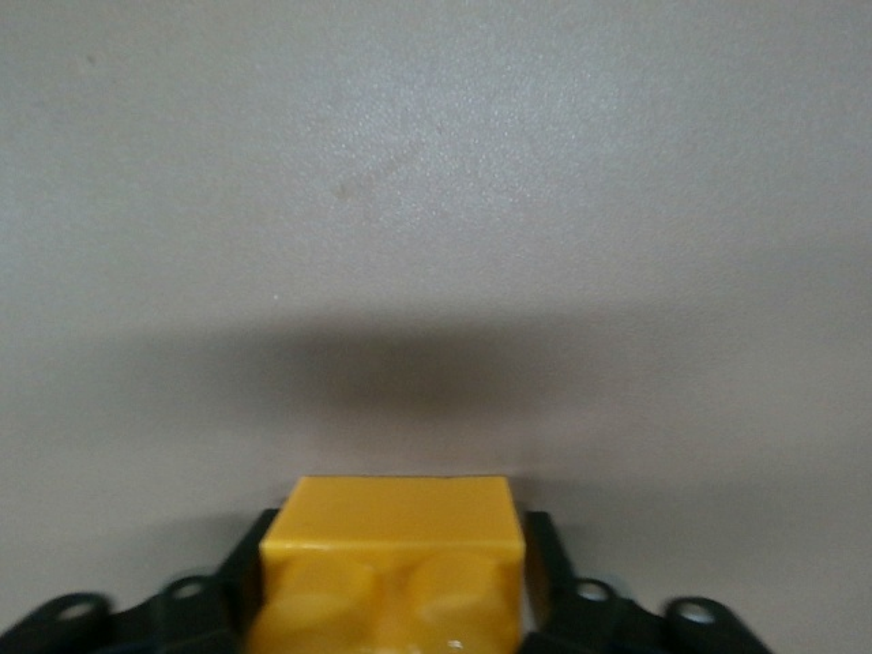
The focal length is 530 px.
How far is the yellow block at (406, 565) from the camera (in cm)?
12.3
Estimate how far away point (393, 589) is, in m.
0.120
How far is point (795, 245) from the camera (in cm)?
14.7
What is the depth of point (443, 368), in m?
0.152
